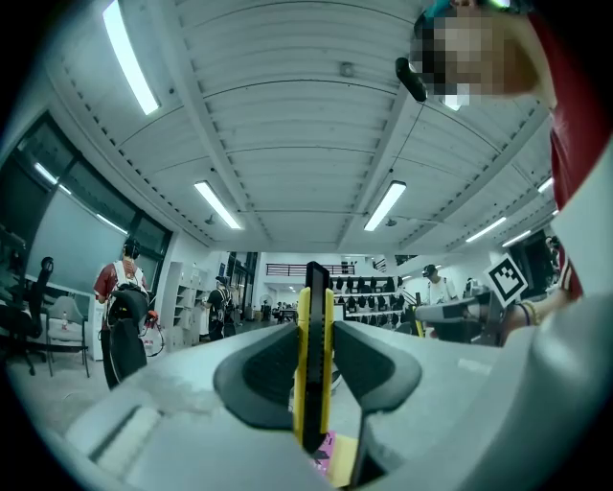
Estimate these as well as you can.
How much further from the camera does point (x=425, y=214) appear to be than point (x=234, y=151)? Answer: ~1.03 metres
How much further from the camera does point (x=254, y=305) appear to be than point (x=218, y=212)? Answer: ~3.07 metres
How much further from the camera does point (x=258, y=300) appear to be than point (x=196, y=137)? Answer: ~3.94 metres
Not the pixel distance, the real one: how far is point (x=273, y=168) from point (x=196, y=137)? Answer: ~1.03 metres
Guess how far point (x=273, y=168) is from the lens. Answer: ~1.72 metres
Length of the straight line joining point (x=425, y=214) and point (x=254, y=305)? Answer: ~5.91 metres
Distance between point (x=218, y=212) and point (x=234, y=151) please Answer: ~0.96 metres
